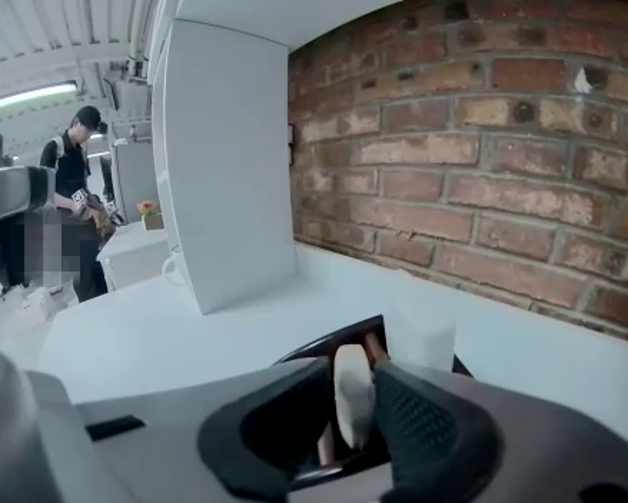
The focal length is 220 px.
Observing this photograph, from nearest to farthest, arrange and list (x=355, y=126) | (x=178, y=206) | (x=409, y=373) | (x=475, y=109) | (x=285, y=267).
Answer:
(x=409, y=373), (x=475, y=109), (x=178, y=206), (x=355, y=126), (x=285, y=267)

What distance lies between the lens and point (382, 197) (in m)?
0.386

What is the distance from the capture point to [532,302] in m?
0.218

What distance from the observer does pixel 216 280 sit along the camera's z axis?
395 millimetres

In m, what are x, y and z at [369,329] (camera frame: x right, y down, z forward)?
(0.041, 0.060, 0.155)

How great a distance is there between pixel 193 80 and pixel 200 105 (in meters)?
0.043

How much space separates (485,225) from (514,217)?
0.143 ft

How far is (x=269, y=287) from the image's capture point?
0.464m

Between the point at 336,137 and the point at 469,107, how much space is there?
0.268 metres

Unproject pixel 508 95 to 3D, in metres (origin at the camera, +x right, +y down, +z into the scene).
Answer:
(0.249, -0.218, 0.180)

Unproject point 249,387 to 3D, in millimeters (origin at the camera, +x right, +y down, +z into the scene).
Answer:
(-26, 52, 75)

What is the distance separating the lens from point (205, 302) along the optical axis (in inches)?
15.22

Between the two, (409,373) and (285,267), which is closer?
(409,373)

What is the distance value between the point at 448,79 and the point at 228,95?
356 mm

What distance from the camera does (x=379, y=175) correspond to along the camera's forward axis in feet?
1.239

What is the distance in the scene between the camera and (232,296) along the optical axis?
1.390 ft

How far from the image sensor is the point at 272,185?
429 mm

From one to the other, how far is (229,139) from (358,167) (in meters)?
0.243

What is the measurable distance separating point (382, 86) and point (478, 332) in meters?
0.434

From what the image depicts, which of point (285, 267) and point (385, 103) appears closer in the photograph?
point (385, 103)

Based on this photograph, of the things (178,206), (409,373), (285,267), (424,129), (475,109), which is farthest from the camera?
(285,267)

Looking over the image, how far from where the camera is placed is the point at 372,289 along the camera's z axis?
0.357 m

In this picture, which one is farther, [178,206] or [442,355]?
[178,206]
